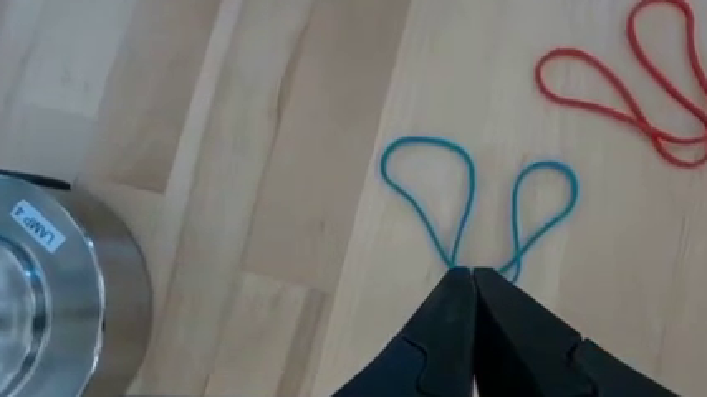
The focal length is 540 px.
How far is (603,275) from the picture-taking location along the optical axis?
21.8 cm

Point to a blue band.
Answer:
(471, 196)

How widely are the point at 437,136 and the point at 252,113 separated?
3.53 inches

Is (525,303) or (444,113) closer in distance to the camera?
(525,303)

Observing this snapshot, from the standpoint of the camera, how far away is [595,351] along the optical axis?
0.07 m

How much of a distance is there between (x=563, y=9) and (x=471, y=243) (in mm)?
117

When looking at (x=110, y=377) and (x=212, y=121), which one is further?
(x=212, y=121)

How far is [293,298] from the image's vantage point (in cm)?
24.4

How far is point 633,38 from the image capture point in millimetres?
229

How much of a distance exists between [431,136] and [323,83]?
0.190ft

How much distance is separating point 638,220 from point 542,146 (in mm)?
52

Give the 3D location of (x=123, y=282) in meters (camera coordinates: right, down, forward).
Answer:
(-0.100, 0.037, 0.244)

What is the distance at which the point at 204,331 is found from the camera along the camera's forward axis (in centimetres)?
25.0

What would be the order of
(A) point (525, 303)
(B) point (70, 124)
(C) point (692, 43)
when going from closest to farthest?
(A) point (525, 303)
(C) point (692, 43)
(B) point (70, 124)

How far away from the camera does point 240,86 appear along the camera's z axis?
0.27 metres

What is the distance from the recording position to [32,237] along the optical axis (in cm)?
23.6

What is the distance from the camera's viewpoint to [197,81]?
271mm

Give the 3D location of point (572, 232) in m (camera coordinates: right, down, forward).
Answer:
(0.095, 0.015, 0.224)
